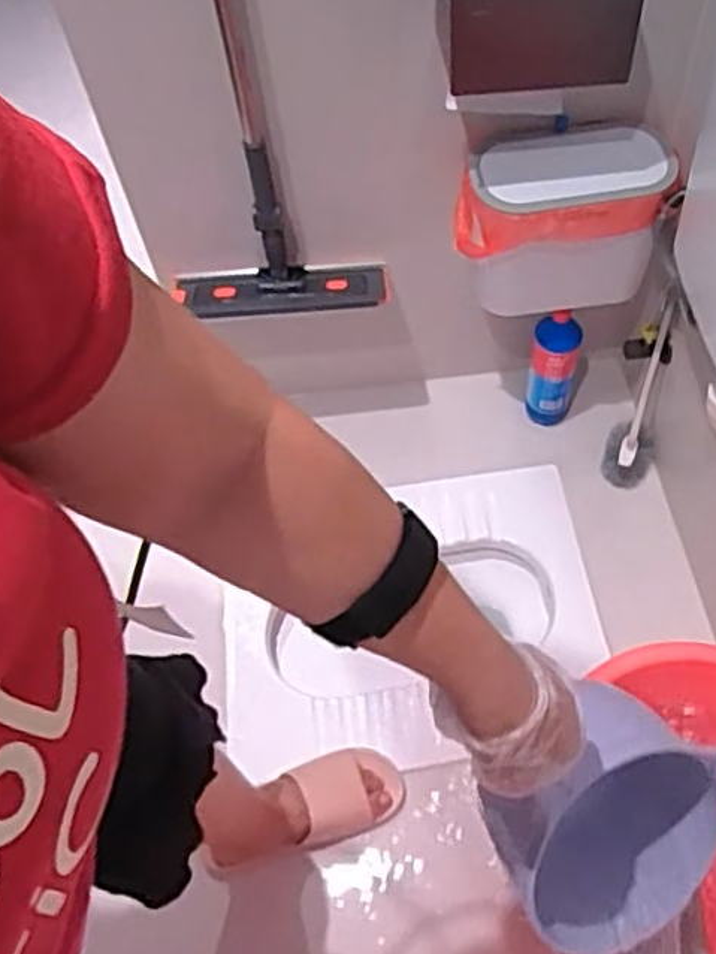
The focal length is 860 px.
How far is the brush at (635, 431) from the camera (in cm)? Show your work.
Opposite edges: (670, 290), (629, 488)
Physical span parallel to the image plane ~ 32.1 cm
Span in the image = sqrt((670 - 629)**2 + (488 - 290)**2) = 202 px
Distance from the camera = focal length * physical span / span in the image = 860 * 32.1 / 202 = 136.7 cm
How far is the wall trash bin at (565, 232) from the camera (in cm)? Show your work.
Opposite edges: (454, 210), (662, 210)
Physical span parallel to the image plane ~ 28.6 cm
Span in the image = 662 - 454 = 208 px
Distance from the camera = focal length * physical span / span in the image = 860 * 28.6 / 208 = 118.2 cm
